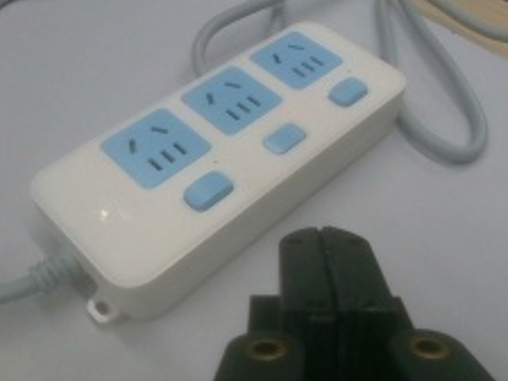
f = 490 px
sensor-to-white power strip distance (inches) ... 7.5
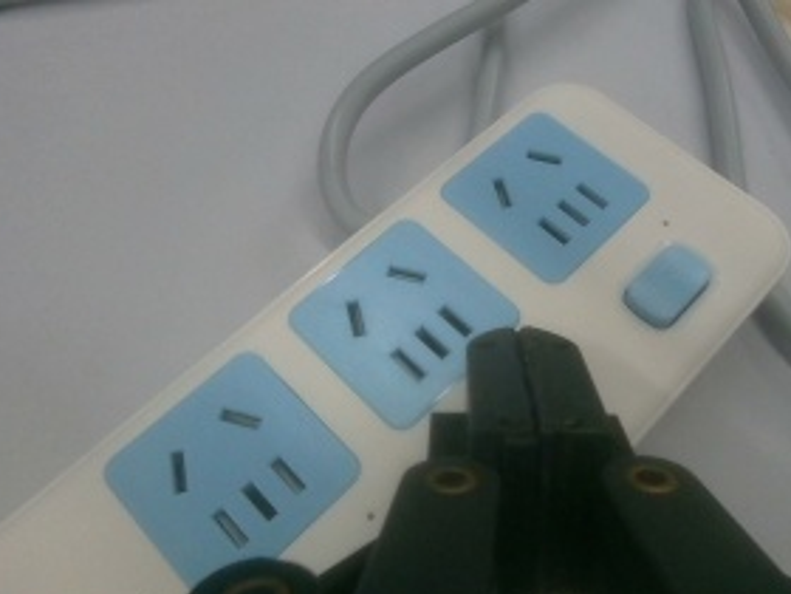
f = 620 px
sensor-to-white power strip distance (inches) ... 5.1
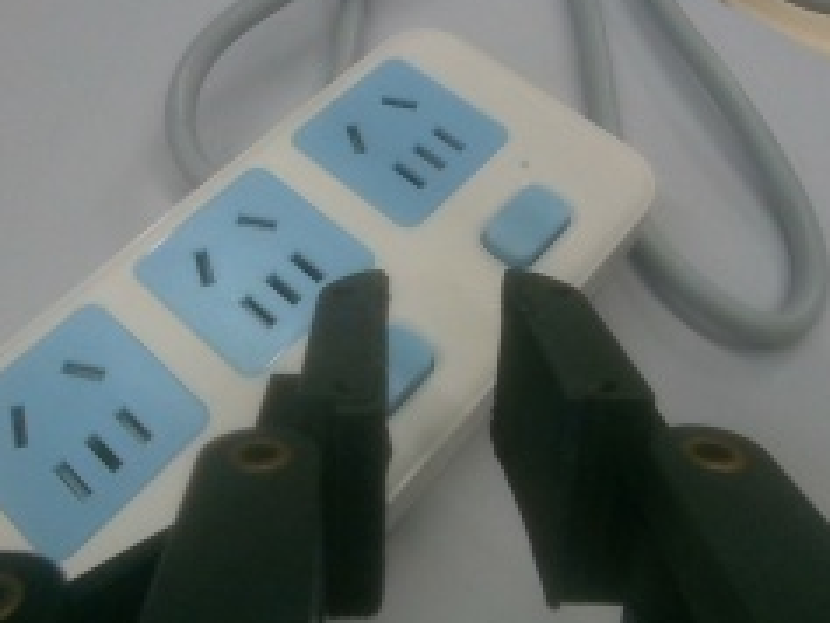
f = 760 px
sensor-to-white power strip distance (inches) ... 6.1
